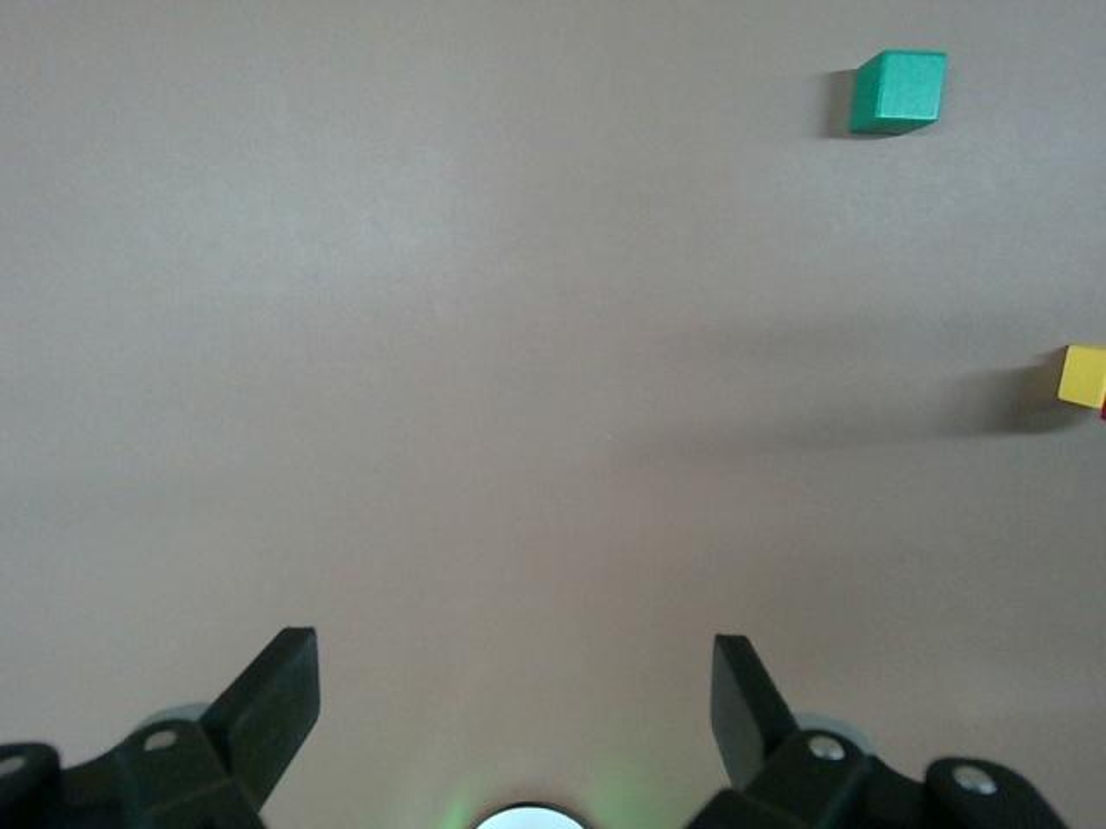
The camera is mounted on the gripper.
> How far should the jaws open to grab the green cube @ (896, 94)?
6.3 centimeters
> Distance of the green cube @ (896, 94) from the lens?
50.9 centimeters
